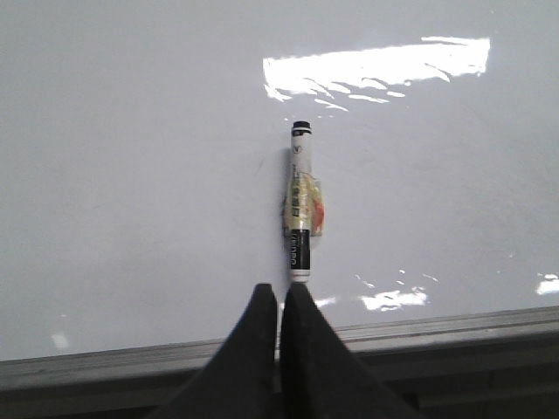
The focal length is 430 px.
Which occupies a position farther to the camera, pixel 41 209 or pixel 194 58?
pixel 194 58

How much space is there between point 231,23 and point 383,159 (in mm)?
166

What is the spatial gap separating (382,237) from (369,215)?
0.02 metres

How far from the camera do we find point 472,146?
351 millimetres

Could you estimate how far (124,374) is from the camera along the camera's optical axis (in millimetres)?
296

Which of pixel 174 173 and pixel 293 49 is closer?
pixel 174 173

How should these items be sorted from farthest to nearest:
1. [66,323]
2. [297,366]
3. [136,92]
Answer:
[136,92] → [66,323] → [297,366]

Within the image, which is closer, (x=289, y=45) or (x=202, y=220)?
(x=202, y=220)

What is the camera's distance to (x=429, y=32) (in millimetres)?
366

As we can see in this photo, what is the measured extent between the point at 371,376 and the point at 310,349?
0.040 feet

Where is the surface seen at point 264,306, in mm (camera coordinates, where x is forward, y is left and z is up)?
(96, 4, -26)

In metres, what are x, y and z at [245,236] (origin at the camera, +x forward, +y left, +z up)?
(0.324, 0.026, -0.034)

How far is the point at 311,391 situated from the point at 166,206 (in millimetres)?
274

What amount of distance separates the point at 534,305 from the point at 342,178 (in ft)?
0.56

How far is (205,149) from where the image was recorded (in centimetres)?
33.6

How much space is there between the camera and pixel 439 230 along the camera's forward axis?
13.20 inches

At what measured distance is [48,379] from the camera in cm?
29.3

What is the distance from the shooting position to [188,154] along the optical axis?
33.4cm

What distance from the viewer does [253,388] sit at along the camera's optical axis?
0.223ft

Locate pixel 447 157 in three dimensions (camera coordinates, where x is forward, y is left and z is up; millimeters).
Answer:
(348, -135, 28)

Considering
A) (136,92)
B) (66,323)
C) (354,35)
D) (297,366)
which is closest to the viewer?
(297,366)

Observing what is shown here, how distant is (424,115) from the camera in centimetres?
35.3

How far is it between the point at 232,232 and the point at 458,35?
0.25m
